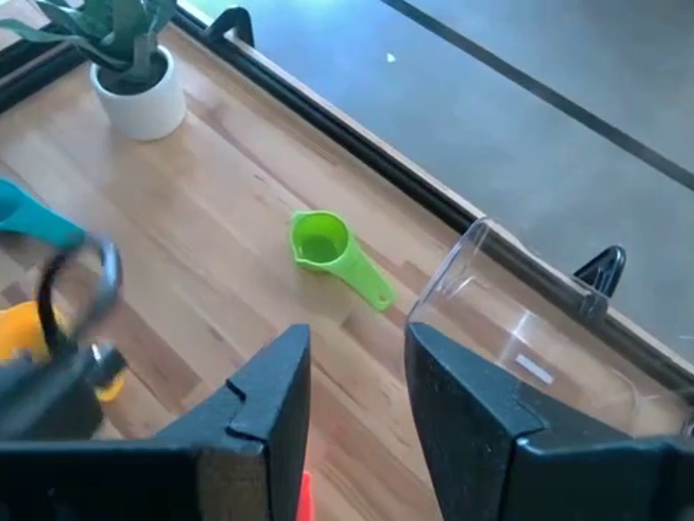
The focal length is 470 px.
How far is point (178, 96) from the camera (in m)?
0.587
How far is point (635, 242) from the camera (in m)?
1.526
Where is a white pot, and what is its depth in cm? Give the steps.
Position in the image: (146, 113)
Opposite edges: (104, 107), (180, 87)
Size in pixels = sqrt((180 - 104)^2 + (107 - 87)^2) = 79 px
Actual size: about 9.4 cm
Depth = focal length * actual size / size in pixels = 470 * 9.4 / 79 = 55.9 cm
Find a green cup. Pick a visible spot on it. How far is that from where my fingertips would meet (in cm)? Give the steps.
Where the fingertips would meet: at (364, 341), depth: about 10.9 cm
Green cup: at (327, 251), depth: about 53.7 cm
Forward = object depth - fingertip depth = 53.7 - 10.9 = 42.8 cm
Right of the fingertips: about 0.0 cm
Down from the fingertips: about -3.0 cm
Total distance = sqrt(forward^2 + right^2 + down^2) = sqrt(42.8^2 + 0.0^2 + (-3.0)^2) = 42.9 cm
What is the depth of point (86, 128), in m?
0.607
